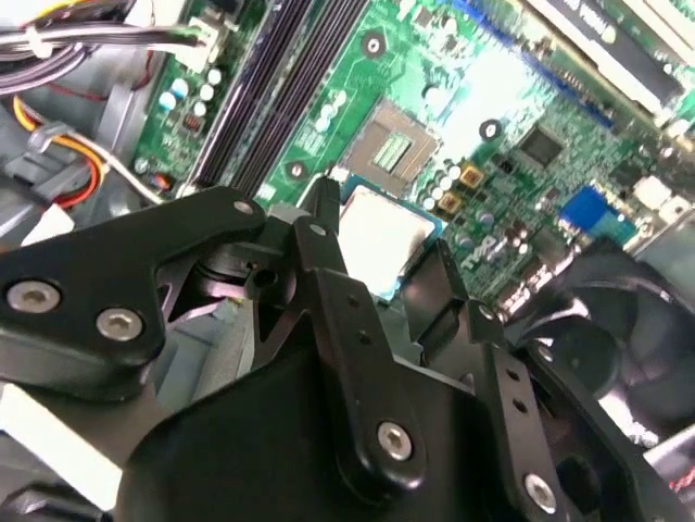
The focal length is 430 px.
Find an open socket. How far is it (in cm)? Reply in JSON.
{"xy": [391, 143], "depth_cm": 22.8}
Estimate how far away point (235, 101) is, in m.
0.204
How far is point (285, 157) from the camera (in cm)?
23.6
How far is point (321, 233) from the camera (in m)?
0.112
